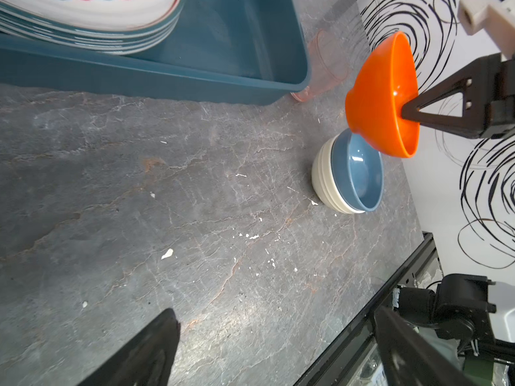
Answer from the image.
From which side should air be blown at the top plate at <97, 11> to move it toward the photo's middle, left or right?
Left.
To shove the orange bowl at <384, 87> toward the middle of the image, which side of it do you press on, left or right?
Right.
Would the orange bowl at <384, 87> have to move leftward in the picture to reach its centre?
Yes.
